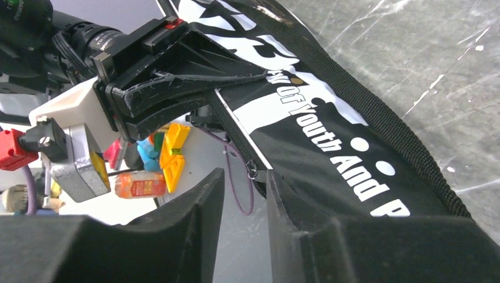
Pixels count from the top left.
The axial distance from the jaws to the black strap seen at 381,117 is 4.7 centimeters.
